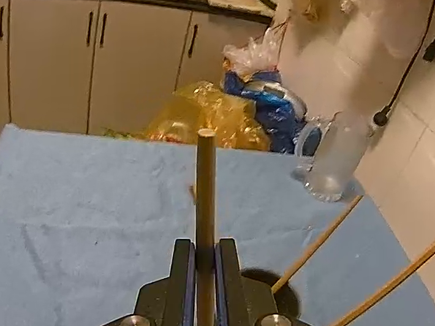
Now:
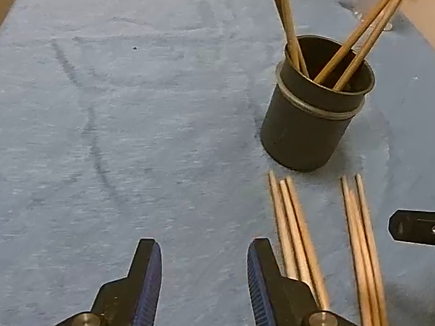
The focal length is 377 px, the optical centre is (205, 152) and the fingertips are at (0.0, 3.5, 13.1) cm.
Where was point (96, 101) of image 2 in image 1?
[62, 301]
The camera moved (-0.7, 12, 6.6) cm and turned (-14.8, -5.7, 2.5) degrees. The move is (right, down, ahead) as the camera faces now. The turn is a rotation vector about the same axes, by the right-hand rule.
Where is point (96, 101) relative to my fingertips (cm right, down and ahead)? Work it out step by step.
Match in image 1: (62, 301)
Lens distortion: too large to triangulate
Estimated depth ≈ 36.2 cm
Right of the camera ≈ -10.8 cm
Down from the camera ≈ -5.1 cm
From the fingertips = (right, down, depth) - fingertips = (-10.8, -5.1, 36.2) - (0.0, 3.5, 13.1) = (-10.8, -8.6, 23.1) cm
Between the fingers? no
